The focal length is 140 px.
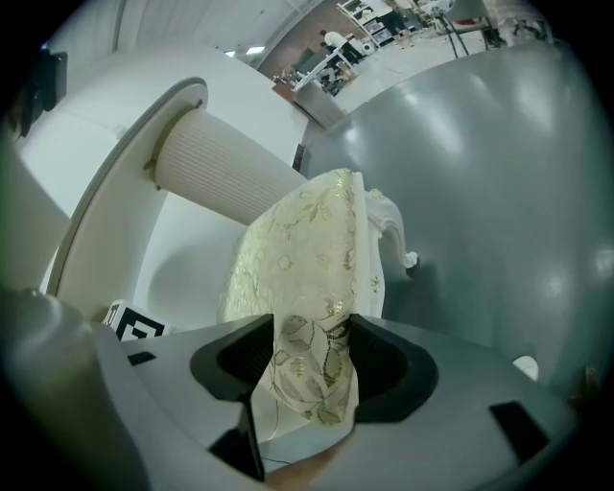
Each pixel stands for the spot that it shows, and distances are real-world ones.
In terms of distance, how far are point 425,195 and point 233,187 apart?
0.59 metres

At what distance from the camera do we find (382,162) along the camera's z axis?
1.895ft

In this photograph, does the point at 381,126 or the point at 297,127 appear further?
the point at 297,127

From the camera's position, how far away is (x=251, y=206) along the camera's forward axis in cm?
41.8

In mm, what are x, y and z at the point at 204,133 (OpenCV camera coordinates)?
(-266, -285, 272)

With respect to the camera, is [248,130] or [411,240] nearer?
[411,240]

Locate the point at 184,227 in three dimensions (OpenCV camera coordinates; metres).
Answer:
(-0.588, -0.081, 0.568)

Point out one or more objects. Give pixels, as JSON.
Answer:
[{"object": "carved white leg", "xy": [389, 225]}]

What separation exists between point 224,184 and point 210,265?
0.44 m

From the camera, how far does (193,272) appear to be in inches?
21.86

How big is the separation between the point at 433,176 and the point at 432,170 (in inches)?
1.26

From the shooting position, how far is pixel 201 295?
1.832 feet

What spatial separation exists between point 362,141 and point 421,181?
522mm

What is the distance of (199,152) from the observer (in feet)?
0.92

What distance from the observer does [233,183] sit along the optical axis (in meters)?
0.36

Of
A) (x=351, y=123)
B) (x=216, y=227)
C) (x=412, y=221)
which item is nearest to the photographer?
(x=412, y=221)

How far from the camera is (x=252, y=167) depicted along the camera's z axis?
14.67 inches

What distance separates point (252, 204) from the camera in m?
0.42
